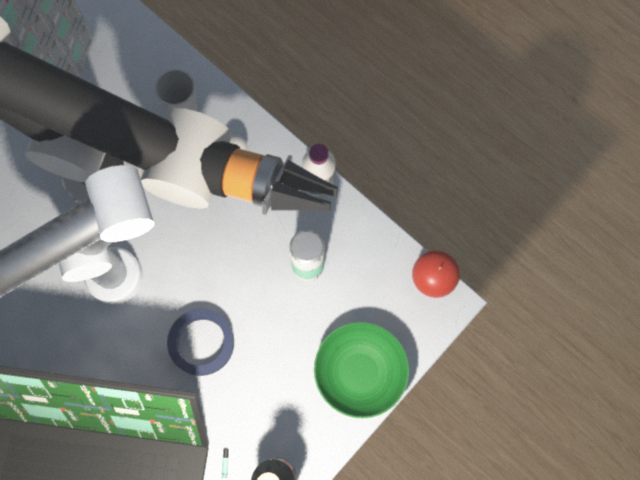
the roll of tape aperture needed - 0.103m.
sensor-to-roll of tape distance - 1.207m.
depth of the cup - 1.306m.
depth of the bottle at (320, 165) - 1.174m.
